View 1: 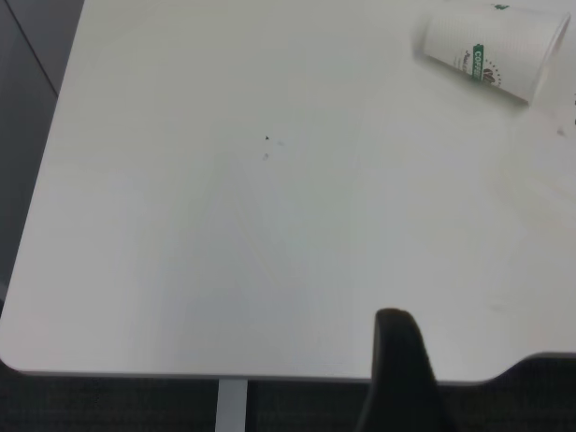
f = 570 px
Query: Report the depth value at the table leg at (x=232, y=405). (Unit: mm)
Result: 1176
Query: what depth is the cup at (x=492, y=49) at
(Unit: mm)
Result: 553
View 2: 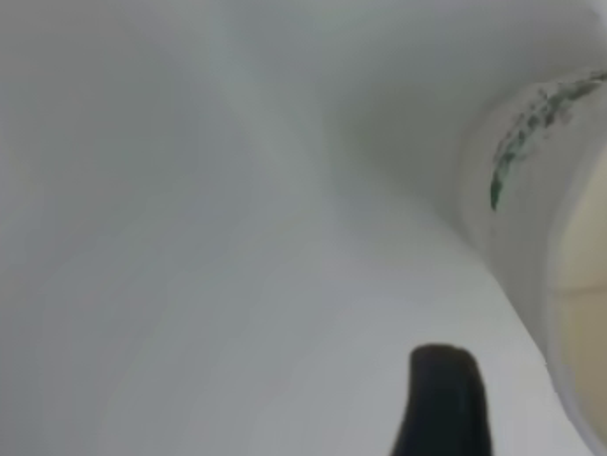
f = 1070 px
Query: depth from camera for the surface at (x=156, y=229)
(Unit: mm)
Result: 297
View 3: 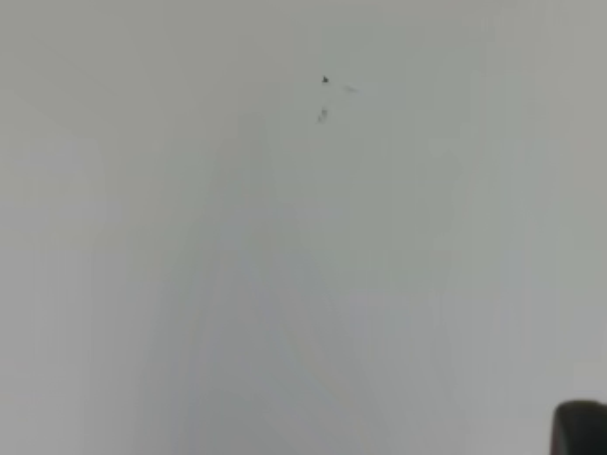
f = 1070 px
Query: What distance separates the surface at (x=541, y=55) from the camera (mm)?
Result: 570
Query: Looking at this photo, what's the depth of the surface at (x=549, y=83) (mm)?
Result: 562
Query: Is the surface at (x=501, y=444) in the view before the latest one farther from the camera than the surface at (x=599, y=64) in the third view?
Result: no
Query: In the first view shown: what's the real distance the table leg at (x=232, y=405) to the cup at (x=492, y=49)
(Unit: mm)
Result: 885
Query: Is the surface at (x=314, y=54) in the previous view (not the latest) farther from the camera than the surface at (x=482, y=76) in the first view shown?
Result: no
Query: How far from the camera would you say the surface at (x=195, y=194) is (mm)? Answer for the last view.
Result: 544
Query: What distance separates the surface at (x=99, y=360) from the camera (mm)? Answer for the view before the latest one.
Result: 303
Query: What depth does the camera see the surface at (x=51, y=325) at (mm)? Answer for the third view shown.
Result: 518
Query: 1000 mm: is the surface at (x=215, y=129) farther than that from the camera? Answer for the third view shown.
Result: no
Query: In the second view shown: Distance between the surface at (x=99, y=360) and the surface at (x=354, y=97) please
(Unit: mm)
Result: 102
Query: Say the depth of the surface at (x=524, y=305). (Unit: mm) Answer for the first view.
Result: 492
